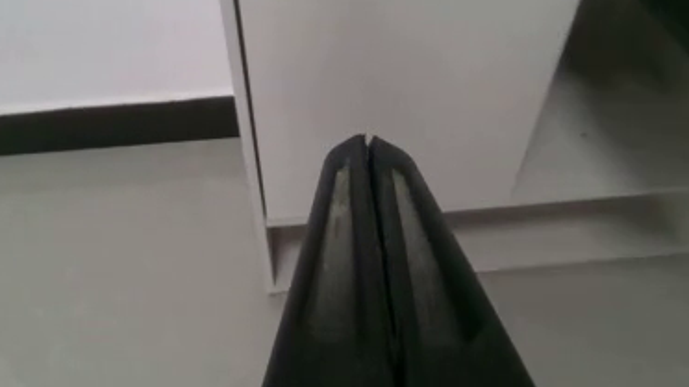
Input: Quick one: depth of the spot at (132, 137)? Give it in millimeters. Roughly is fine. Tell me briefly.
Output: Around 673 millimetres.
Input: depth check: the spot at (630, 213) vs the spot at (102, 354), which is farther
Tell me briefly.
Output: That's the spot at (630, 213).
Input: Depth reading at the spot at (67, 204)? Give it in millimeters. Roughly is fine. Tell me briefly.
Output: That's 641 millimetres.
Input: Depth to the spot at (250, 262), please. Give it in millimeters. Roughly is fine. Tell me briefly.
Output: It's about 614 millimetres away.
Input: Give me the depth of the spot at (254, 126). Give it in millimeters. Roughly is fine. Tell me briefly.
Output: Looks like 409 millimetres.
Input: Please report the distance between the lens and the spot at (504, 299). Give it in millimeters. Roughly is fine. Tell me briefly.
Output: The spot at (504, 299) sits about 610 millimetres away.
